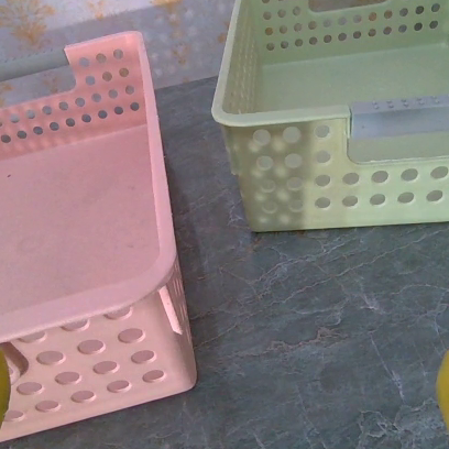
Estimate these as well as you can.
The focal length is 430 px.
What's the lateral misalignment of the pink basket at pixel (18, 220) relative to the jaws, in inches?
My estimate is 5.8 inches to the left.
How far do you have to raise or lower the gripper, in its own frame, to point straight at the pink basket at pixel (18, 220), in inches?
You'd move 2.8 inches down.
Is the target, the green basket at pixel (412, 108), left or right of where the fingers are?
Right, no doubt.
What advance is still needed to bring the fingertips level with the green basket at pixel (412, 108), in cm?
About 11.8 centimeters along the axis.
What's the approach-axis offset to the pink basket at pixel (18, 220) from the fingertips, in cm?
Looks like 20.6 centimeters.
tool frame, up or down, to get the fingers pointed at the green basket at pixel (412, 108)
Move the gripper up.
